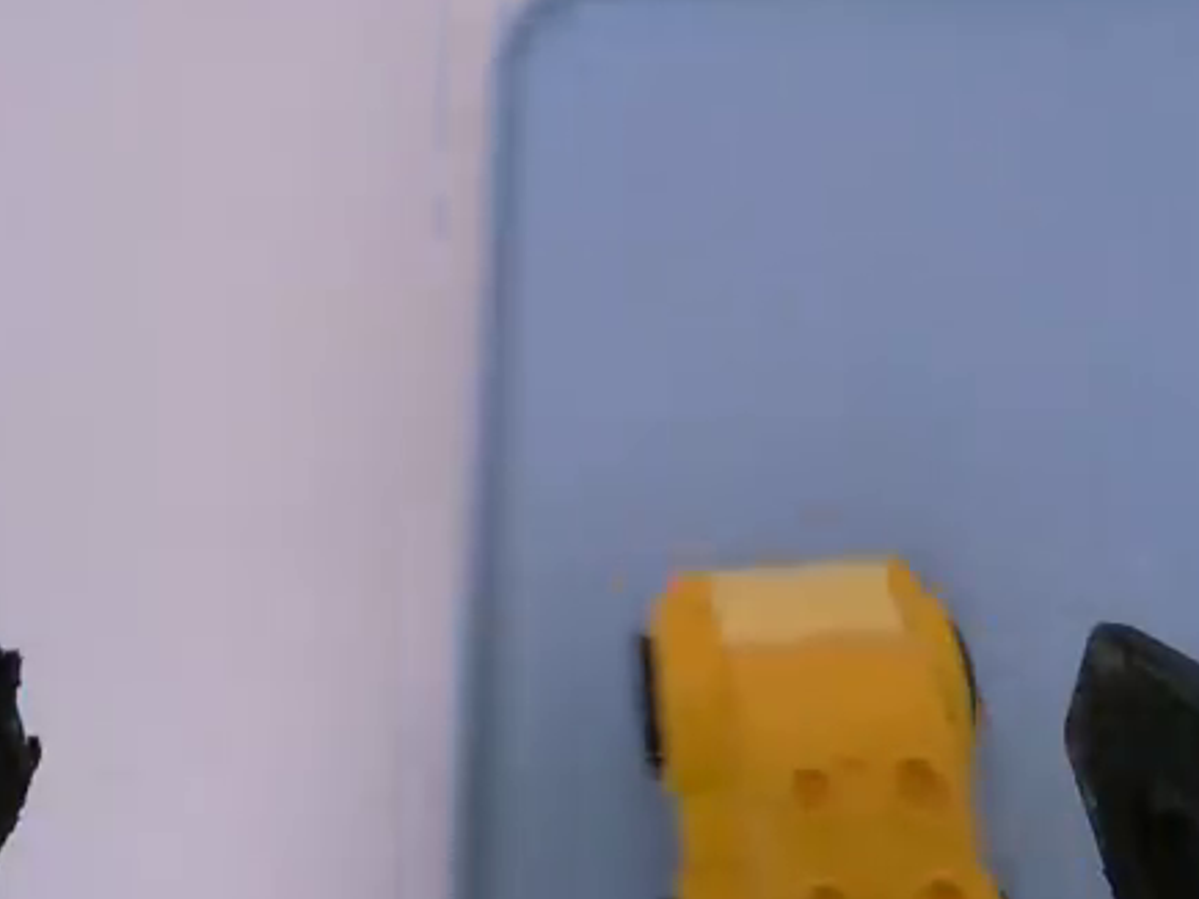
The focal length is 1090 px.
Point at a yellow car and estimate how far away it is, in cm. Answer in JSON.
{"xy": [806, 690], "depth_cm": 18.0}
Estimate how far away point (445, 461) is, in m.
0.258
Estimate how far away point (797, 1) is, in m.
0.302
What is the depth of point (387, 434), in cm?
26.2
